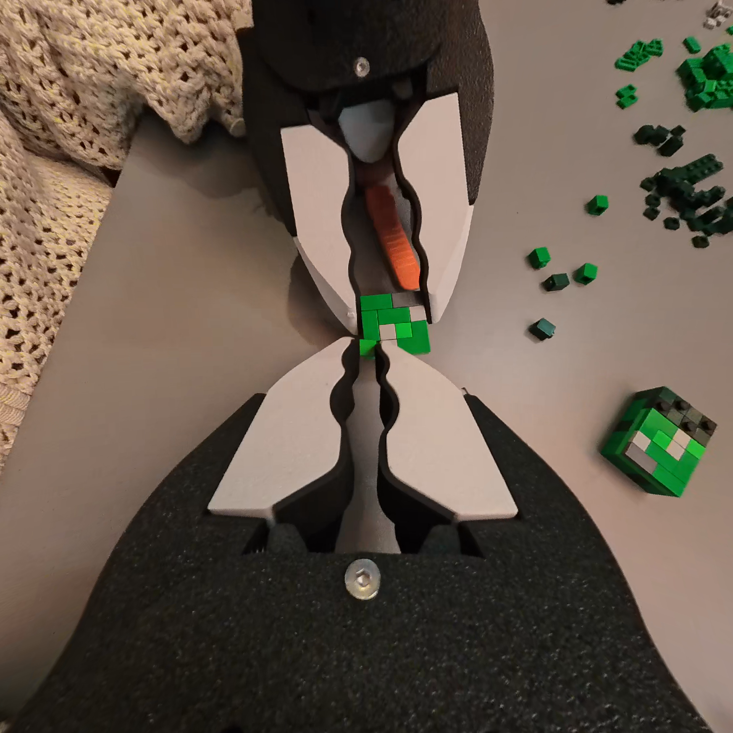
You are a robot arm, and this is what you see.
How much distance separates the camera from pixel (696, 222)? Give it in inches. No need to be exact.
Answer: 9
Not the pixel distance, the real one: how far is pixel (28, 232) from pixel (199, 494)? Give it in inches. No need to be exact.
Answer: 8
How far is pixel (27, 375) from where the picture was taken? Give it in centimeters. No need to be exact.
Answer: 16
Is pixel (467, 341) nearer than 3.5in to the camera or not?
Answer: no
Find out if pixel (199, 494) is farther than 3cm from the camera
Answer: yes
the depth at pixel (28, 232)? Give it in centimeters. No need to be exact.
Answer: 17
